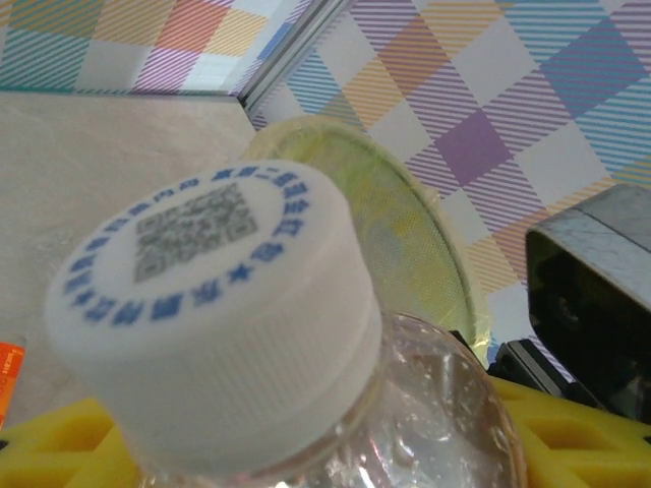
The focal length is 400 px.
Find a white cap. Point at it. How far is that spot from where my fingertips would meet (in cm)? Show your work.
Where the fingertips would meet: at (323, 396), depth: about 9.3 cm
White cap: at (203, 305), depth: about 4.6 cm
Forward = object depth - fingertip depth = 4.6 - 9.3 = -4.7 cm
Right of the fingertips: about -1.4 cm
Down from the fingertips: about -2.8 cm
Total distance = sqrt(forward^2 + right^2 + down^2) = sqrt((-4.7)^2 + (-1.4)^2 + (-2.8)^2) = 5.6 cm
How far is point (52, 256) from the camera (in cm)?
42.5
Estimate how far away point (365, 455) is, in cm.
5.4
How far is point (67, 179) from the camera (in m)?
0.47
